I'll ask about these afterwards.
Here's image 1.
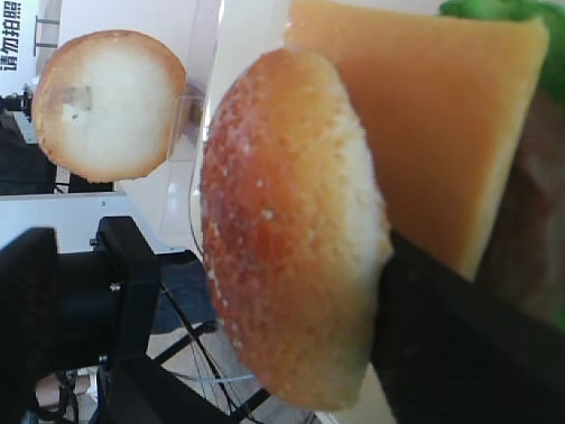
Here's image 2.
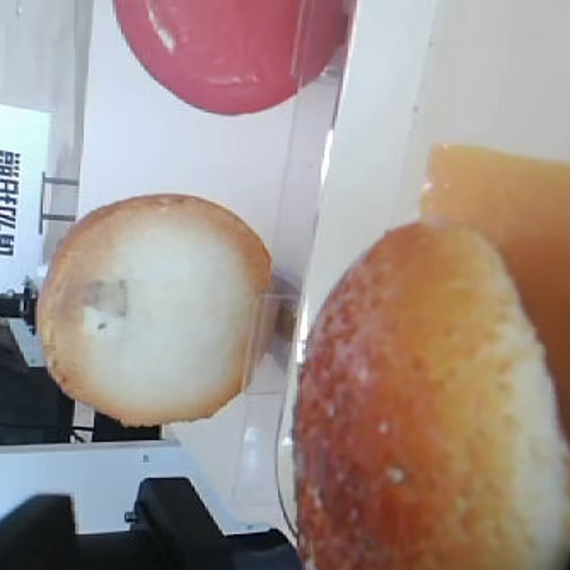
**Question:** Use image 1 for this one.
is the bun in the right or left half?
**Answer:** Left.

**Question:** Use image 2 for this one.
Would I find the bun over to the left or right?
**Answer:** Left.

